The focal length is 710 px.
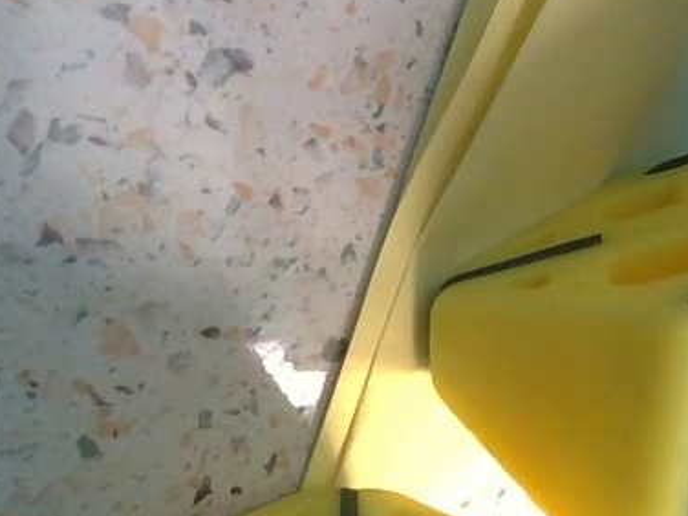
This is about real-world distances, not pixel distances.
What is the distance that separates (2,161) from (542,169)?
0.226 ft

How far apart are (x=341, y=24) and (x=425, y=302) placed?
0.037 metres

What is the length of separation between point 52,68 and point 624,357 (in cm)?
5.9

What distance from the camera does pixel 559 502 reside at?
0.079 metres

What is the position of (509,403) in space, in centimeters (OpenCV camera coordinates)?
(1.9, 1.7, 8.3)

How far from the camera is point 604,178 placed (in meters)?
0.109

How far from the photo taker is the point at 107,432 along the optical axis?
2.94 inches

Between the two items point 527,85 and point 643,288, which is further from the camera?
point 527,85

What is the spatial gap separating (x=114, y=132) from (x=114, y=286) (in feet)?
0.050

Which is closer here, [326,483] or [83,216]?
[83,216]

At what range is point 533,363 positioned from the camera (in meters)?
0.078

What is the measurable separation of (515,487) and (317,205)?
0.062m

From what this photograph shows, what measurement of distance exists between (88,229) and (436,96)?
0.045m

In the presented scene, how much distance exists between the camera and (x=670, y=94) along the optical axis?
0.378 ft

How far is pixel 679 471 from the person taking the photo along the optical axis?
2.58 inches

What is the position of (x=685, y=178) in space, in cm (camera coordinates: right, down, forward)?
(4.6, -1.1, 9.5)

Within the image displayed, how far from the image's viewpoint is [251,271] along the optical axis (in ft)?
0.263

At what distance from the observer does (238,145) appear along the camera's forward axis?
76 millimetres

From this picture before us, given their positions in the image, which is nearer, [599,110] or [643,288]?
[643,288]

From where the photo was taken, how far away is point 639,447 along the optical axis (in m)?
0.068

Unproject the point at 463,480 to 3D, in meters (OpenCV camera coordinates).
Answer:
(0.018, 0.034, 0.108)
